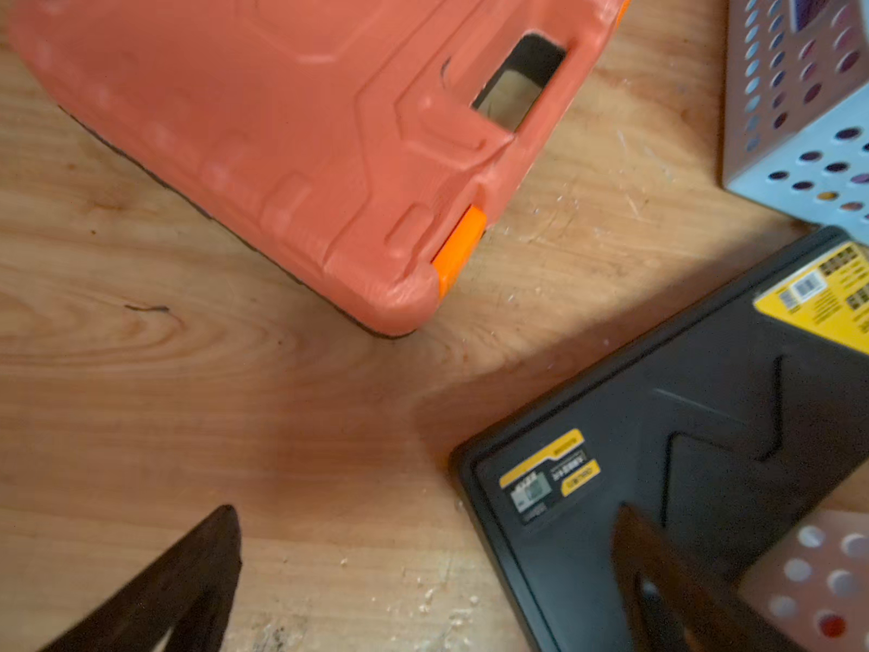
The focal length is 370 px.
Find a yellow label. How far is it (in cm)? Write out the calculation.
Location: (589, 469)
Opposite edges: (561, 490), (598, 464)
Span in the image = sqrt((598 - 561)^2 + (490 - 464)^2) = 45 px
Actual span ≈ 1.8 cm
Distance = focal length * actual span / span in the image = 370 * 1.8 / 45 = 14.8 cm
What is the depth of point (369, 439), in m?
0.16
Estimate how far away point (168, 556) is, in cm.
7.5
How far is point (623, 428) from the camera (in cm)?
15.1
